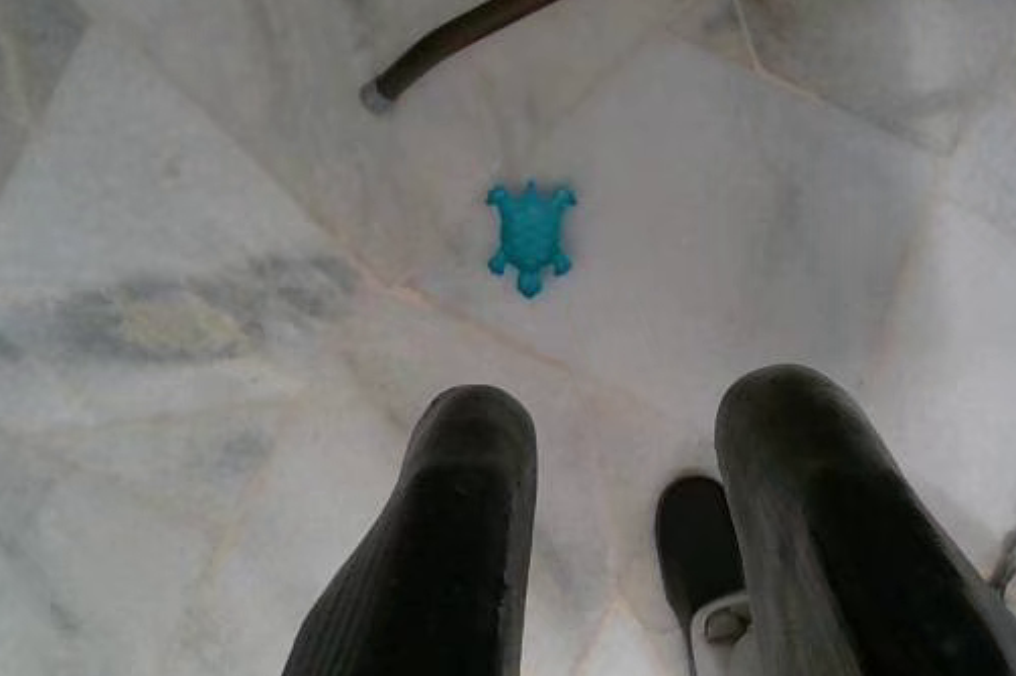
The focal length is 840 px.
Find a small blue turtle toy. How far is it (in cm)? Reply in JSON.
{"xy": [531, 213], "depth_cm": 66.1}
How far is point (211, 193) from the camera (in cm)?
69.3
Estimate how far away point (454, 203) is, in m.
0.677
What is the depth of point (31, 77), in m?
0.713
